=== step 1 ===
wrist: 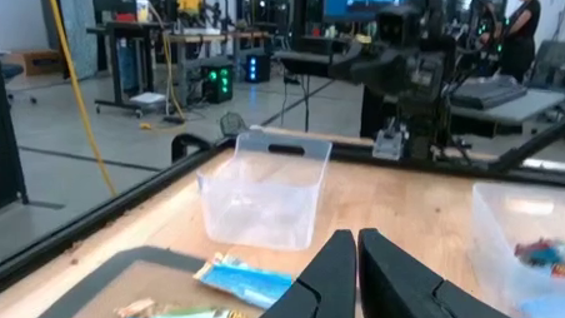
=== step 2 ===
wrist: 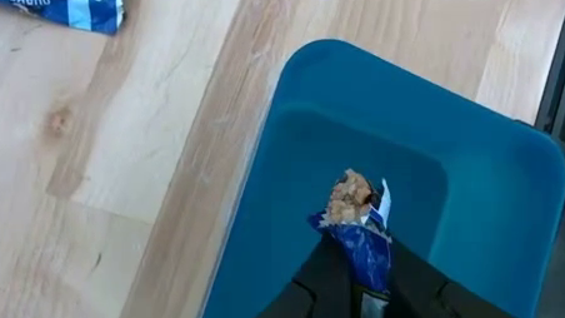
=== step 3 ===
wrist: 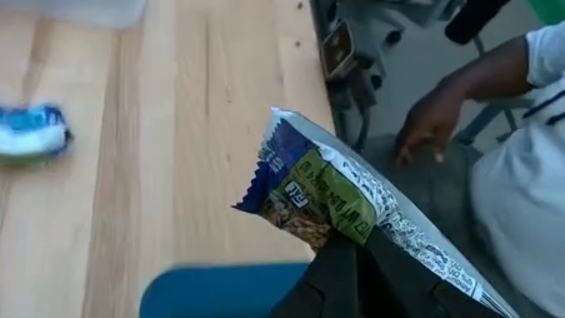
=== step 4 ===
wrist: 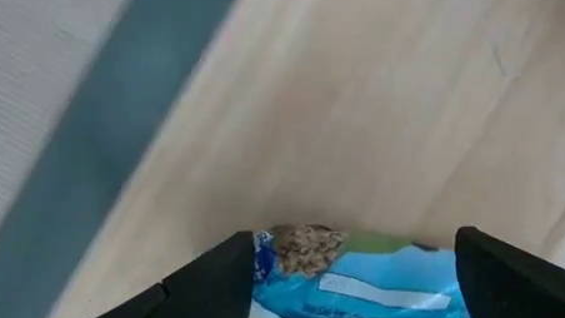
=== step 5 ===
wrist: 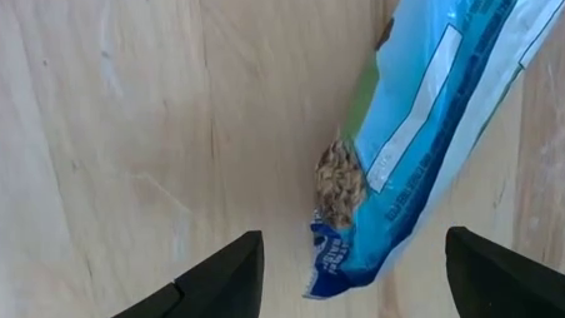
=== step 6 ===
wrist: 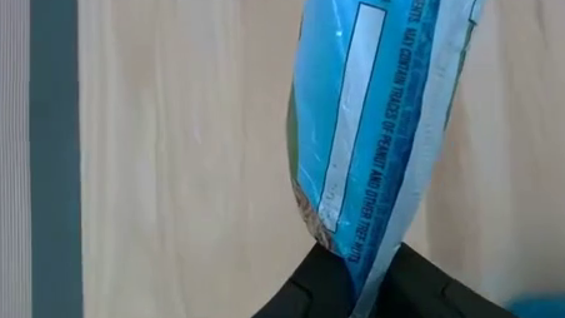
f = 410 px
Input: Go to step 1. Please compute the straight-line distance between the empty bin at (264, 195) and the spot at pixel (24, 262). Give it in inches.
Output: 9.6 in
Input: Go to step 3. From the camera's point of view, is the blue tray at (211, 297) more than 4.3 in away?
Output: Yes
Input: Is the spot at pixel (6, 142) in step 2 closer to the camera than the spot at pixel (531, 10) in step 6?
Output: Yes
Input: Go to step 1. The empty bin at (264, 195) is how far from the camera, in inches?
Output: 18.0 in
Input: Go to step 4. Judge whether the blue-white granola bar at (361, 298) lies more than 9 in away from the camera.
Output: No
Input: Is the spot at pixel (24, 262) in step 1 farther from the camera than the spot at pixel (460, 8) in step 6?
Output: Yes
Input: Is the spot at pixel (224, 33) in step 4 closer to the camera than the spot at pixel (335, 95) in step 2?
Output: Yes
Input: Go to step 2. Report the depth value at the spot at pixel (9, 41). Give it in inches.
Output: 7.5 in
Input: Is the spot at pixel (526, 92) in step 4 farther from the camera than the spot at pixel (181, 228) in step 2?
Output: No
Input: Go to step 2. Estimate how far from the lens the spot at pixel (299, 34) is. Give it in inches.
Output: 8.6 in
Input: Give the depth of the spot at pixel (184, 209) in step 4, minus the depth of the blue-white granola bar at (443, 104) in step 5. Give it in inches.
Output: 1.7 in
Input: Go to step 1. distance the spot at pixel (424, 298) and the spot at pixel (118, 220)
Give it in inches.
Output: 20.2 in
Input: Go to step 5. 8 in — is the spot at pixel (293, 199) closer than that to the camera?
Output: Yes
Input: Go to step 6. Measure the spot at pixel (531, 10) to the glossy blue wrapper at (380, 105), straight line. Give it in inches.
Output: 8.0 in
